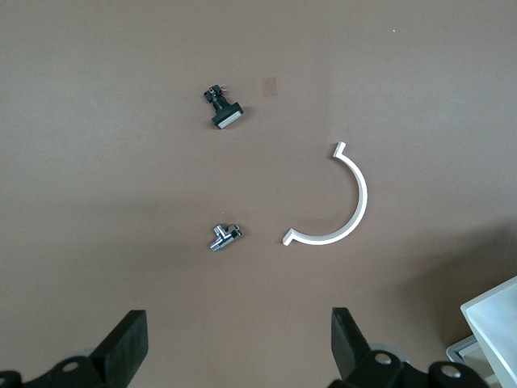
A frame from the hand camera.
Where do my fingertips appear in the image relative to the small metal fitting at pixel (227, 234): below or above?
Below
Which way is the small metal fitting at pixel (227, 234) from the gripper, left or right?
Left
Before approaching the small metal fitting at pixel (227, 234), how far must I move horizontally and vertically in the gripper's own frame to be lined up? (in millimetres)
Left 47 mm, then down 33 mm
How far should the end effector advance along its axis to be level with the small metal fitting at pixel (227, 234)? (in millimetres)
366 mm
